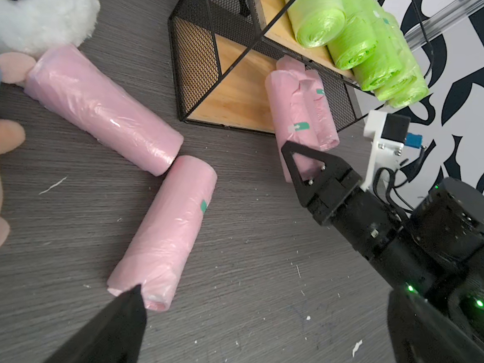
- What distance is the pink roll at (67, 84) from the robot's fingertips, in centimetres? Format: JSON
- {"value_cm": 24.2}
